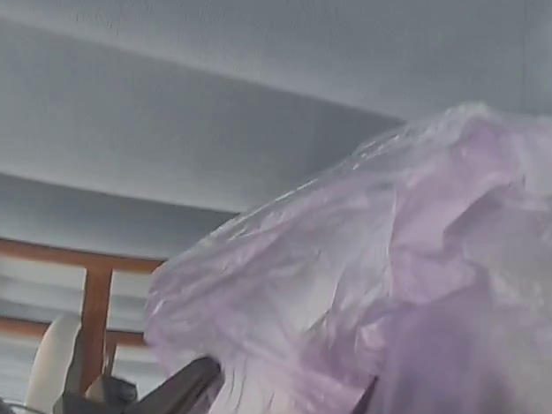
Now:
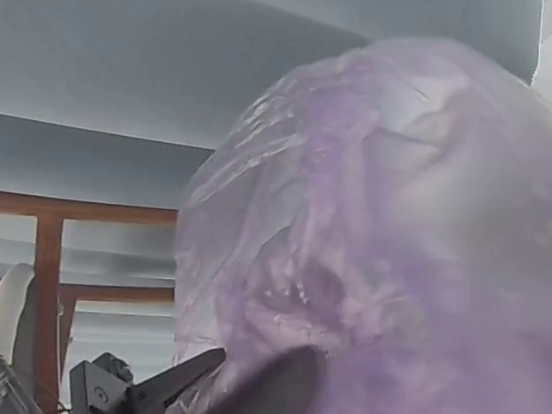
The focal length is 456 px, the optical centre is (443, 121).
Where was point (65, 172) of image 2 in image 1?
[115, 229]
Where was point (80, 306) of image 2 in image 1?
[121, 352]
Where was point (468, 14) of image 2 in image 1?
[525, 86]
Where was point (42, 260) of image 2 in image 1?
[90, 310]
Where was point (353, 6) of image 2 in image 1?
[415, 86]
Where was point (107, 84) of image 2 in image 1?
[160, 151]
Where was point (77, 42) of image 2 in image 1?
[130, 110]
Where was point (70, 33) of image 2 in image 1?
[123, 101]
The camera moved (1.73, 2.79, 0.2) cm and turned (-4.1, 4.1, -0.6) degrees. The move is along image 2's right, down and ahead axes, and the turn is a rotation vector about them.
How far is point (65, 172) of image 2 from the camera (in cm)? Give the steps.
Same point in image 1: (115, 229)
Lens distortion: too large to triangulate
Estimated depth ≈ 39.0 cm
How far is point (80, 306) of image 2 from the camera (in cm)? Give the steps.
Same point in image 1: (121, 352)
Lens distortion: too large to triangulate
Estimated depth ≈ 57.7 cm
